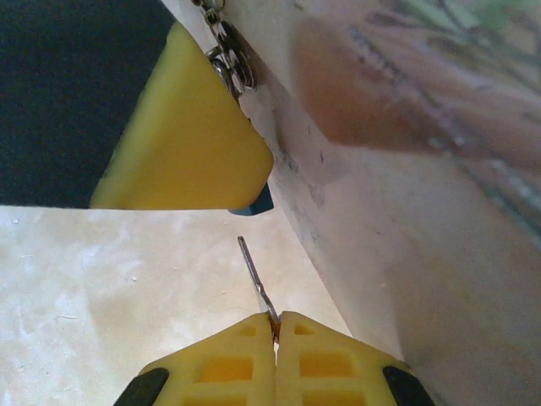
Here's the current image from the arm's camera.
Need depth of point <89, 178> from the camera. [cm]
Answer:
~5.7 centimetres
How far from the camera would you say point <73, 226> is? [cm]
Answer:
~19.5 centimetres
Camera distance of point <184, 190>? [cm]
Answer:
~6.8 centimetres
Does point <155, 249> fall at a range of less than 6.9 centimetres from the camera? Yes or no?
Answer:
No
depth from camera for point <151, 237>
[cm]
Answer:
~17.7 centimetres
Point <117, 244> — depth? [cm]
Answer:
~18.0 centimetres
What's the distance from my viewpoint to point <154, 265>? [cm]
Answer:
~16.8 centimetres
